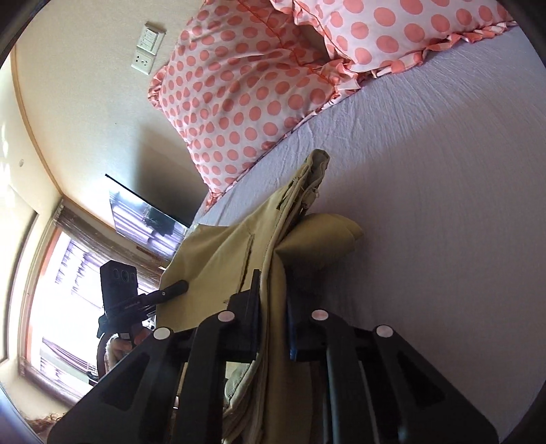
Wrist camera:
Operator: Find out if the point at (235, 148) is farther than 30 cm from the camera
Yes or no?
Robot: Yes
